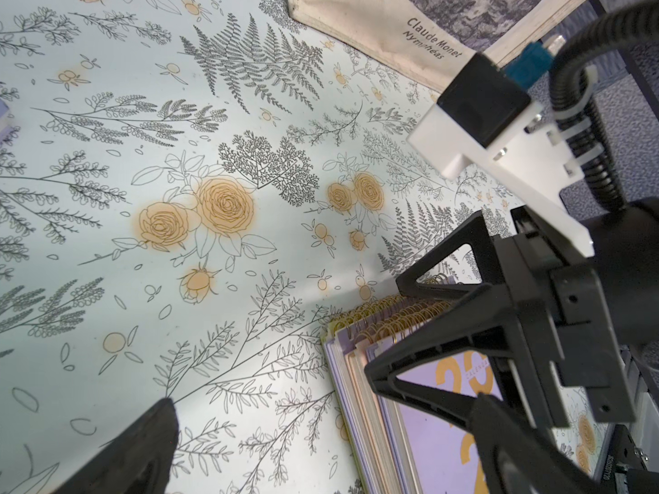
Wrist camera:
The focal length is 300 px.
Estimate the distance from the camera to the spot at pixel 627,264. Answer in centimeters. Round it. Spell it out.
Thirteen centimetres.
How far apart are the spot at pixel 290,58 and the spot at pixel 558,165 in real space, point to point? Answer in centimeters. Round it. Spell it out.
Twenty-five centimetres.
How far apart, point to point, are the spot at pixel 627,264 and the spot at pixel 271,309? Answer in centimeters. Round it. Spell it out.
Eighteen centimetres.
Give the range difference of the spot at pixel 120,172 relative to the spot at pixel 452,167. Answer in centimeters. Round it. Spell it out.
Four centimetres.
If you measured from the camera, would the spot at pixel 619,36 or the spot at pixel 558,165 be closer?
The spot at pixel 619,36.
